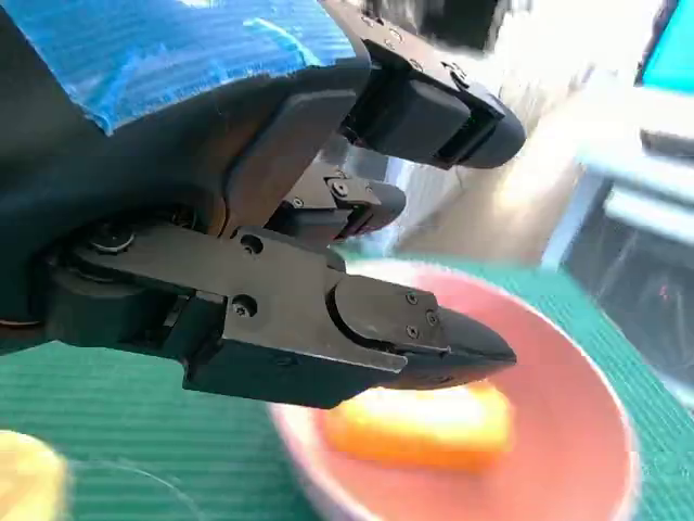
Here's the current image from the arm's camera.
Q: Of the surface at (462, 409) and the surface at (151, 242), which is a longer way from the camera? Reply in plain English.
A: The surface at (462, 409), by depth.
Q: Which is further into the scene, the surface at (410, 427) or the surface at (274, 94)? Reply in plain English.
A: The surface at (410, 427), it's more distant.
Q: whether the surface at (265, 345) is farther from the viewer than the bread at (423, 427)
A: No
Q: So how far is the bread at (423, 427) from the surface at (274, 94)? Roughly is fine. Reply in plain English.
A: 9 inches
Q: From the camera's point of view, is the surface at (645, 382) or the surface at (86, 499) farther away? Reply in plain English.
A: The surface at (645, 382) is the farther one.
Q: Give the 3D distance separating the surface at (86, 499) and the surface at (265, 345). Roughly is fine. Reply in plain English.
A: About 10 inches.
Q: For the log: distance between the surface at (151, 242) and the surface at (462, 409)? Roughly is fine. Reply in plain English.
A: Estimated: 10 inches.
